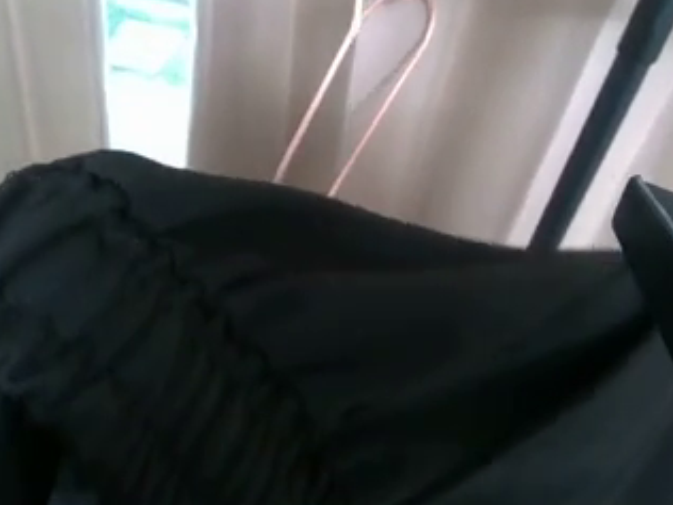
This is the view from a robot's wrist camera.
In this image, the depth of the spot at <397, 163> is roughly 71.5 cm.
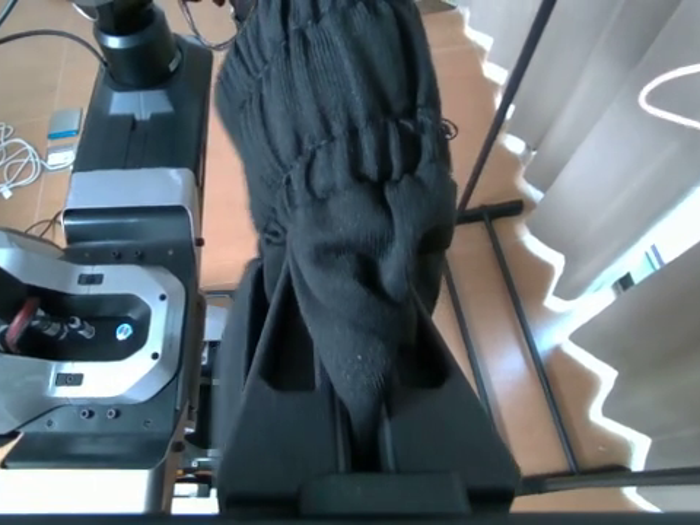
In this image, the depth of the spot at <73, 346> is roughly 44.9 cm.
